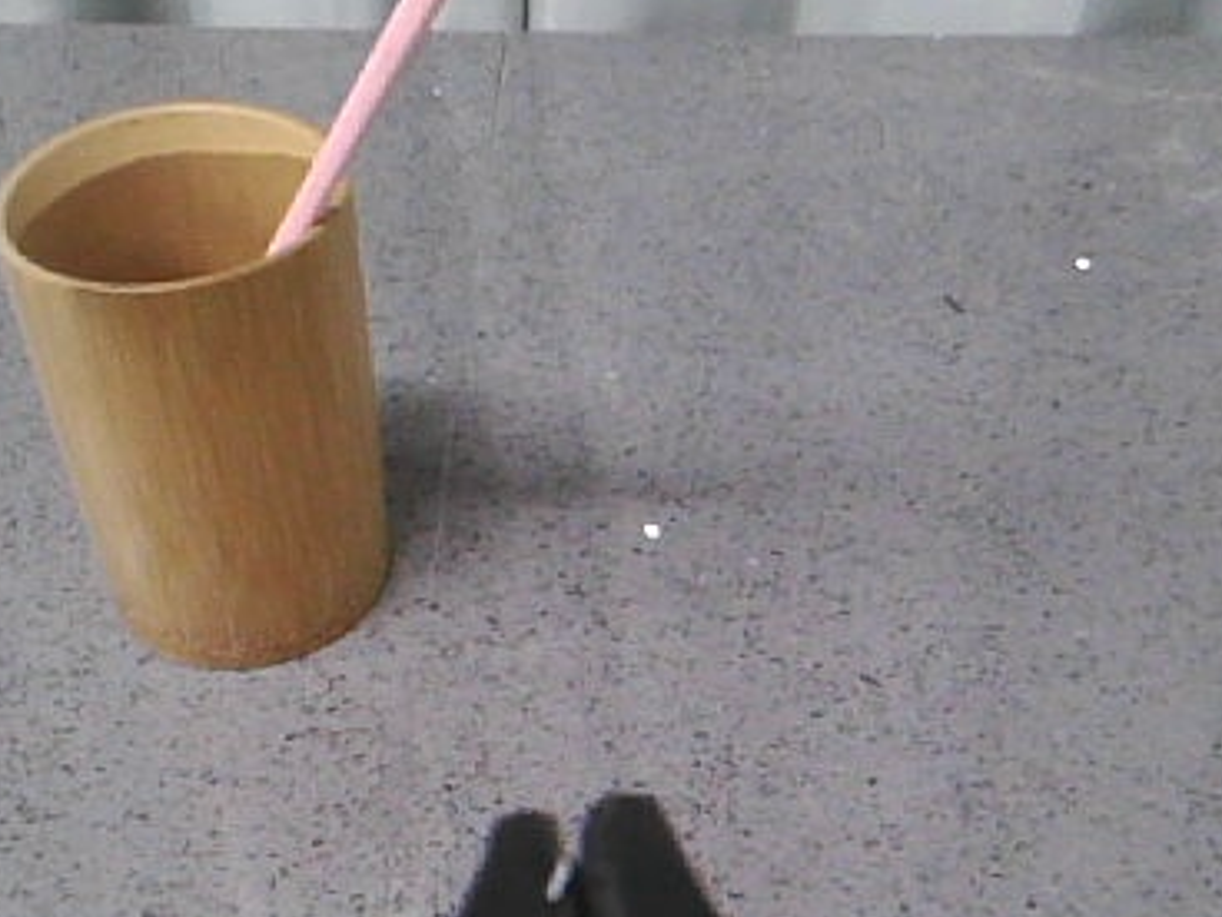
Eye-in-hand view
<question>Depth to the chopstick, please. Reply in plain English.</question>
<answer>The chopstick is at a depth of 33.3 cm.</answer>
